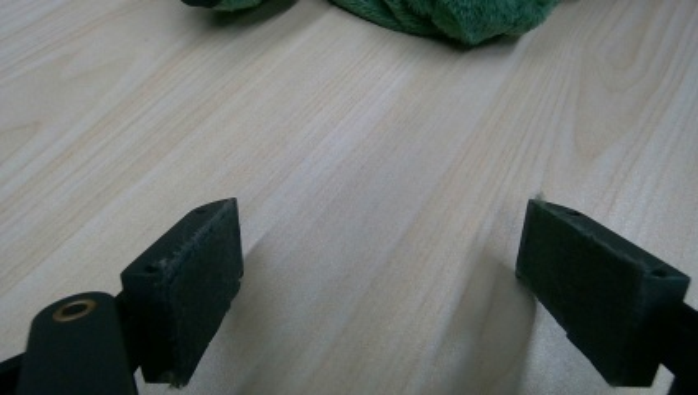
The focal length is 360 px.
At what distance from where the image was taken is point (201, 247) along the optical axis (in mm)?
70

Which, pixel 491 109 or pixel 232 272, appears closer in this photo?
pixel 232 272

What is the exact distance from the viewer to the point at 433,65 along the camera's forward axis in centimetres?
14.3

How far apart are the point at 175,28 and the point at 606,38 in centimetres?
18.5

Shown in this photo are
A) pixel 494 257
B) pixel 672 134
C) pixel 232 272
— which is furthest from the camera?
pixel 672 134

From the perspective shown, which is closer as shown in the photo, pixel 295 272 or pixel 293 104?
pixel 295 272

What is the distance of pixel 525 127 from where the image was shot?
0.128 meters

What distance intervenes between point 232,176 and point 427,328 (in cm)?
7.6

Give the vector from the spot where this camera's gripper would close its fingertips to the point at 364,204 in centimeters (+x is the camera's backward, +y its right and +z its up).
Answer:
(0.0, -0.5, 0.5)

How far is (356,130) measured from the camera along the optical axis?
127mm

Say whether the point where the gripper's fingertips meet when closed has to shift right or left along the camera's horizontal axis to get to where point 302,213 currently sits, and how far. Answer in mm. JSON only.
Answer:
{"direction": "left", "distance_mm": 24}

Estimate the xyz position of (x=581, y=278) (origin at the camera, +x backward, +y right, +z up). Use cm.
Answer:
(-7.0, 4.6, -1.6)

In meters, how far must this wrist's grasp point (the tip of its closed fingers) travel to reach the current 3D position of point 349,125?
0.038

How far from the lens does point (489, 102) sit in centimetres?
13.4

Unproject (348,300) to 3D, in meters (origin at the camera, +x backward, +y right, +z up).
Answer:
(-0.100, 0.000, -0.029)

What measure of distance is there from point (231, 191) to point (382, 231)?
0.050 meters

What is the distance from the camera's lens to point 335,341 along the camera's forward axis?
95 millimetres

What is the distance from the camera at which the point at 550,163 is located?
0.121 meters

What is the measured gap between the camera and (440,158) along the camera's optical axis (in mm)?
122

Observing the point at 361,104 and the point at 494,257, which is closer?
the point at 494,257

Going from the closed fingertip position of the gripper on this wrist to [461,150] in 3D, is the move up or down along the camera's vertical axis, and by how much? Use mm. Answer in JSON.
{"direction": "up", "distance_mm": 24}

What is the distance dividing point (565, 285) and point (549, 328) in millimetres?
28

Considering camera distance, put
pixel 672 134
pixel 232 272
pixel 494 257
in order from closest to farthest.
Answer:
pixel 232 272 < pixel 494 257 < pixel 672 134

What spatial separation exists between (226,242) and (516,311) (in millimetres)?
79

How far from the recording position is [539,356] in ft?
0.306

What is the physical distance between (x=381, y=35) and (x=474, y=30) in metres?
0.038

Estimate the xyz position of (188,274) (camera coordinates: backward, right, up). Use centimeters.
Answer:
(-6.4, -2.9, -1.4)
